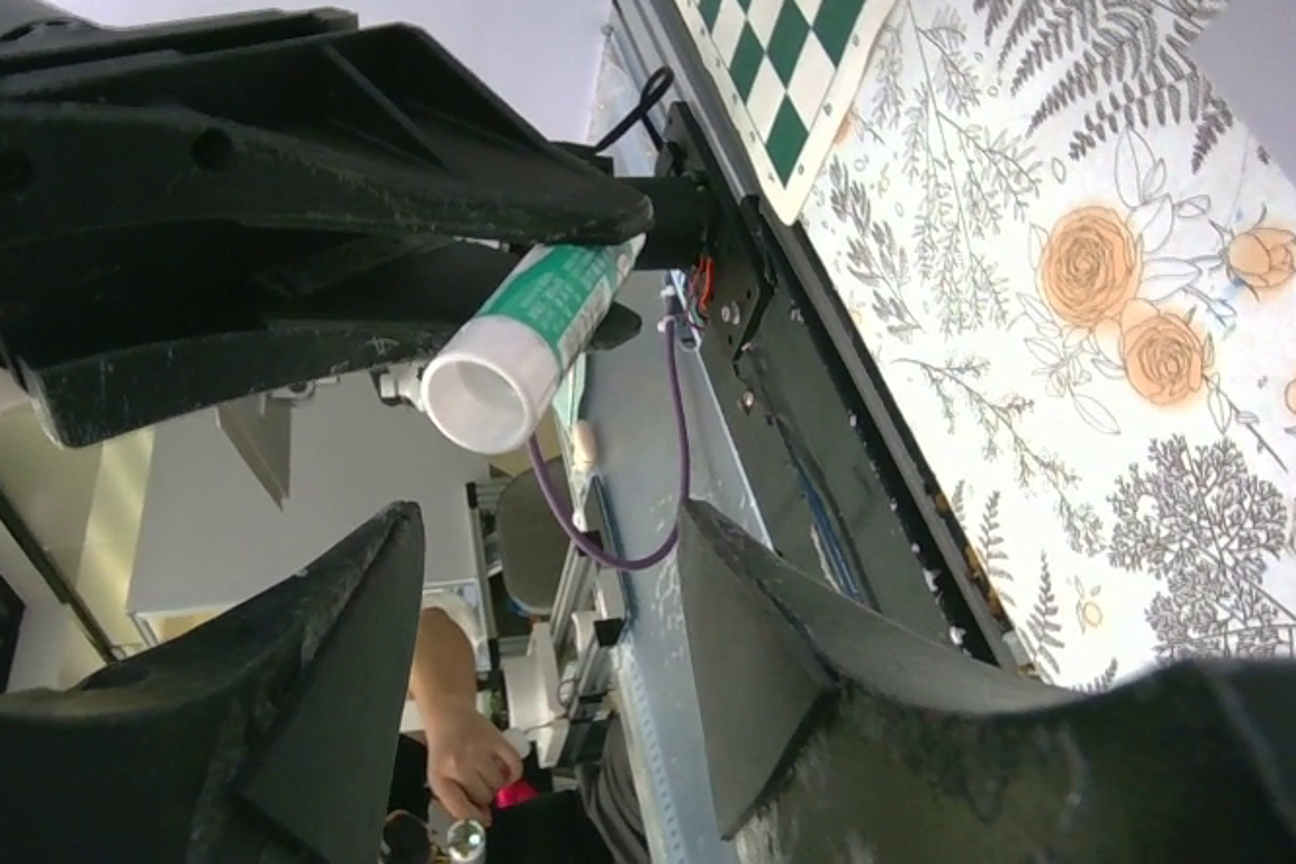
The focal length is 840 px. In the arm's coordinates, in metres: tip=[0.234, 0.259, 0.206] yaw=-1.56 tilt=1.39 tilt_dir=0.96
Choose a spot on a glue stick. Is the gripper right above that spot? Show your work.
Glue stick: pixel (493, 376)
Going straight down, the gripper lands: right of the picture
Offset right in the picture ≈ 0.007 m, ignoring height (the point only appears left of the landing spot because of the viewpoint)
Offset up in the picture ≈ 0.026 m
Picture right, in the arm's axes = (cos(yaw), sin(yaw)) = (cos(-1.56), sin(-1.56)) = (0.011, -1.000)
Picture up, in the arm's axes = (-sin(yaw), cos(yaw)) = (1.000, 0.011)
Move = offset right · picture right + offset up · picture up = 0.007 · (0.011, -1.000) + 0.026 · (1.000, 0.011) = (0.026, -0.007) m
Target = tip + move = (0.234, 0.259) + (0.026, -0.007) = (0.260, 0.252) m
Distance to move = √(0.026² + (-0.007)²) = 0.027 m
Lined up (within 0.02 m)? 0.027 ≥ 0.02, so no
